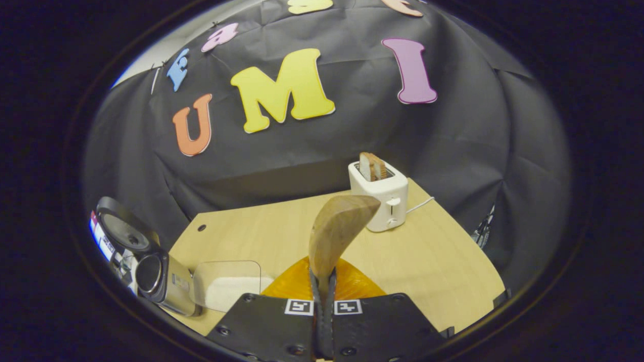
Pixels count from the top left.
> How far from the rice box near (226,285) is the surface at (331,127)? Answer in m.
0.609 m
> How far does the white toaster near (380,193) lie from the point of view of this shot? Answer in m.
0.356 m
> depth of the surface at (219,236)
Answer in m.
0.540 m
> Is the surface at (358,101) located more distant from the camera compared to the rice box near (226,285)? (Y/N)
Y
> Which has the lower depth value, the surface at (319,234) or the wooden table near (436,261)?
the surface at (319,234)
> From where this photo was taken, how far away is the surface at (323,160)? Answer in m.
0.585 m
> What's the z-distance of the surface at (373,222) from the camera? Answer in m.
0.398 m
